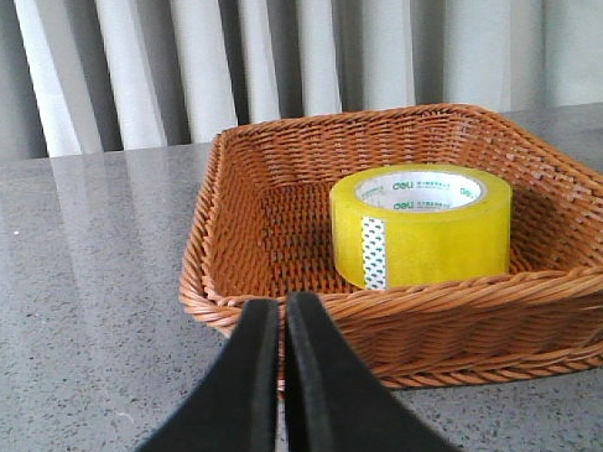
Depth reading at the point at (29, 408)?
A. 88 mm
B. 134 mm
C. 204 mm
D. 310 mm
D
So how far away from us is the point at (388, 317) in this picture?
A. 520 mm
B. 252 mm
B
From where this photo was taken, how far away is the point at (289, 321)?
A. 101 mm
B. 186 mm
C. 342 mm
D. 55 mm
A
What is the depth value of the point at (374, 362)?
A. 141 mm
B. 285 mm
B
Where along the depth axis is the point at (513, 68), counting from the camera?
A. 389 mm
B. 748 mm
B
Estimate how far the point at (291, 161) lies from the point at (289, 321) in the physical scene.
A. 1290 mm
B. 763 mm
C. 451 mm
C
quick q: the point at (337, 374) farther from cam than the point at (291, 161)?
A. Yes
B. No
B
